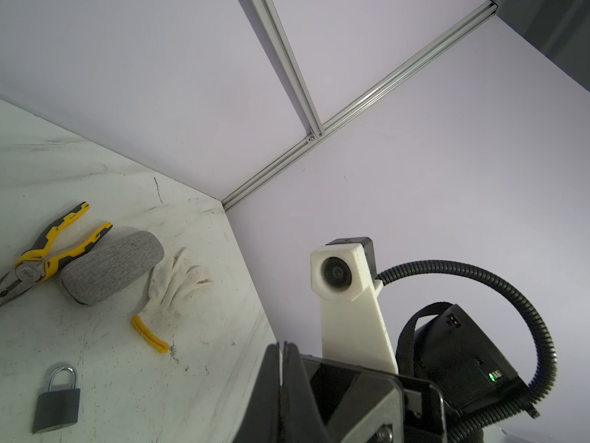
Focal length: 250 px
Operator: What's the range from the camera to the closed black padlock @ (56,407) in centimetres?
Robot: It's roughly 22 cm from the lens.
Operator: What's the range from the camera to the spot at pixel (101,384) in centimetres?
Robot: It's roughly 27 cm from the lens.
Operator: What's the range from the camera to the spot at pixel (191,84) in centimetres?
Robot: It's roughly 48 cm from the lens.
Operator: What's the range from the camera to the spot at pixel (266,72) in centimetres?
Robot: It's roughly 54 cm from the lens.
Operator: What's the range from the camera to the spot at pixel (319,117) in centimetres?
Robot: It's roughly 74 cm from the lens.
